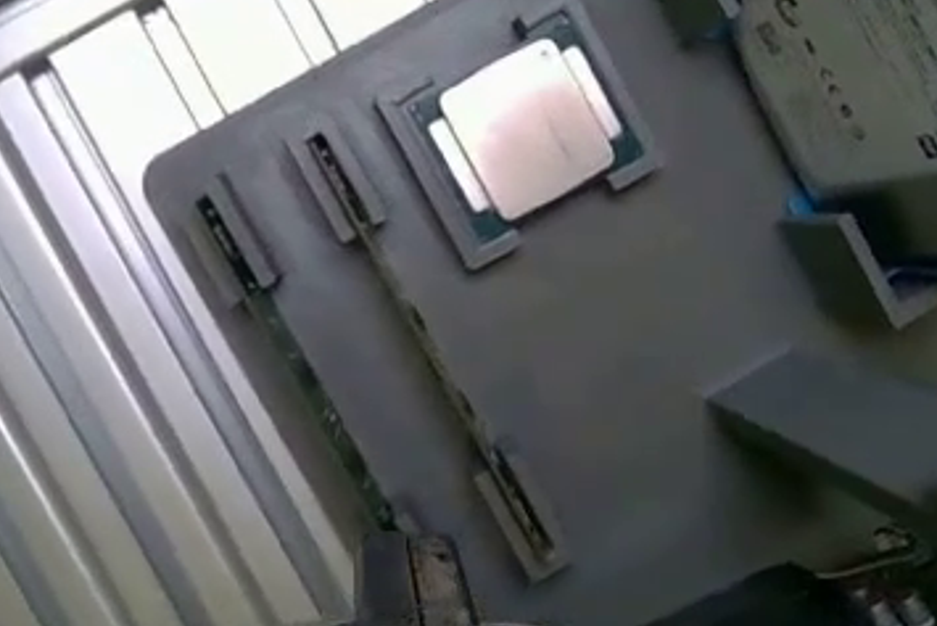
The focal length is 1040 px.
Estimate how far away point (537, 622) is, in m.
0.311
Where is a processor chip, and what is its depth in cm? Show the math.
Pixel: (529, 125)
Opposite edges: (452, 173), (601, 87)
Apparent size = √((601 - 452)² + (173 - 87)²) = 172 px
Physical size ≈ 4.9 cm
Depth = focal length × physical size / apparent size = 1040 × 4.9 / 172 = 29.6 cm
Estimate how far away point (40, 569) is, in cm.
32.2
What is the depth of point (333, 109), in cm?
30.8
